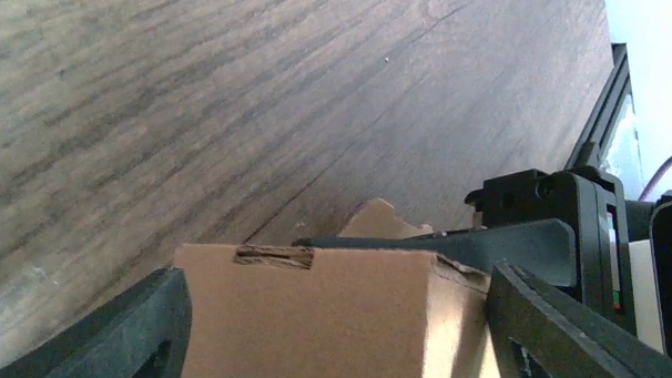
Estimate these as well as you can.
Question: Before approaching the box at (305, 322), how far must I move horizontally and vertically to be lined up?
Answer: Left 0.3 inches / down 0.0 inches.

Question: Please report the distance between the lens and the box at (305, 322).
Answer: 3.5 inches.

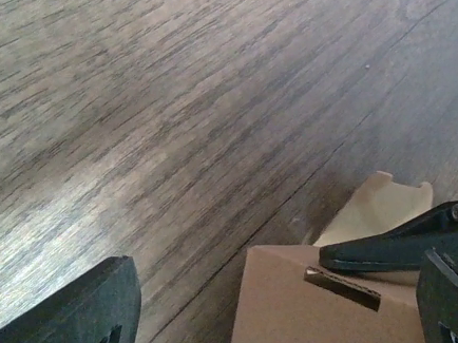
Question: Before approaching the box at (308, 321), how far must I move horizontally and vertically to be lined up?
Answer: Right 0.4 inches / down 1.3 inches.

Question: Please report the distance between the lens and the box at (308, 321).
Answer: 4.9 inches.

